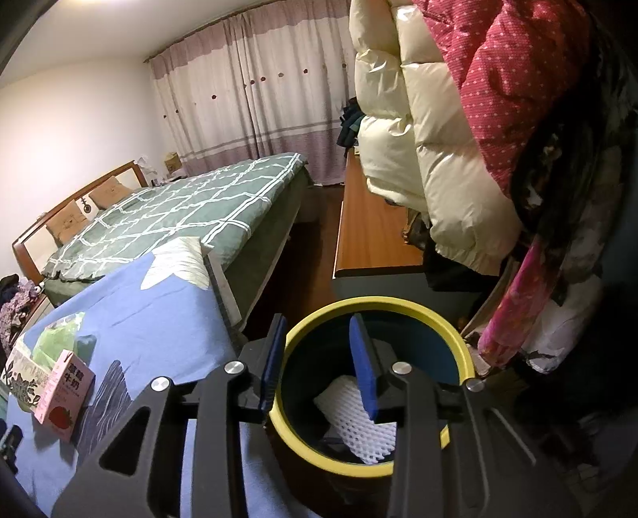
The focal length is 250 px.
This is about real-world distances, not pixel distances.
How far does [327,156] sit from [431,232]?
265.6cm

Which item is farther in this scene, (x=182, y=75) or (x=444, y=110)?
(x=182, y=75)

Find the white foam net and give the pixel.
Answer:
(355, 420)

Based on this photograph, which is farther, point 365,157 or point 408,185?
point 365,157

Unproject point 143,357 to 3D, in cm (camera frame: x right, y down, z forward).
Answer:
(-21.3, 12.0, 22.6)

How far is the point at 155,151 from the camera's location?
8.647ft

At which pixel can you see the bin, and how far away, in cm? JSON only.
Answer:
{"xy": [303, 448], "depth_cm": 17.7}

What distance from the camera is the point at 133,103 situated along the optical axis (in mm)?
2035

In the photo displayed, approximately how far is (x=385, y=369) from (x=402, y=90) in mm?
261

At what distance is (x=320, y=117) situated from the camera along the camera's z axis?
2.439 meters

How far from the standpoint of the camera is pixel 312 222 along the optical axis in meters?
2.269

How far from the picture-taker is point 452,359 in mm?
244

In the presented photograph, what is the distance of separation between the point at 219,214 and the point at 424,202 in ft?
3.257

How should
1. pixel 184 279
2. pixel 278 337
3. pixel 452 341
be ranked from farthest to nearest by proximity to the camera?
1. pixel 184 279
2. pixel 452 341
3. pixel 278 337

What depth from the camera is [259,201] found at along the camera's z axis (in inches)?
45.76

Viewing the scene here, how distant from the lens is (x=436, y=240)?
23.9 centimetres

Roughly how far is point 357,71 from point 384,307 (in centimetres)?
31.3

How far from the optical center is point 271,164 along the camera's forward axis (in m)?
1.730

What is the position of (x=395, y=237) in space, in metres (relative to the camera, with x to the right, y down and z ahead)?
(0.216, -0.061, 0.673)
